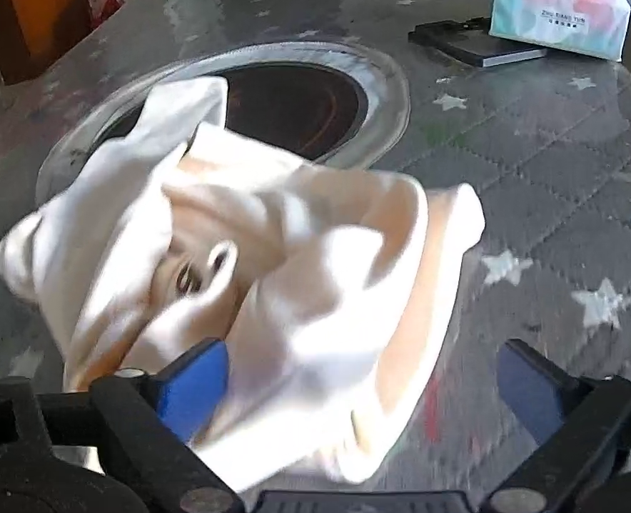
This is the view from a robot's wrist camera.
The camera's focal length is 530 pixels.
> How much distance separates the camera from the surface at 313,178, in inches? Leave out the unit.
11.3
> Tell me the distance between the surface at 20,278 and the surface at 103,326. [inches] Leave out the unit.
4.4
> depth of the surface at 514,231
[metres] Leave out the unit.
0.260
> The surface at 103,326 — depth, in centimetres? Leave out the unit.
20.2
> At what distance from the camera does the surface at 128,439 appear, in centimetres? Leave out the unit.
7.3
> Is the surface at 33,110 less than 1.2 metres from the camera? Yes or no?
Yes.
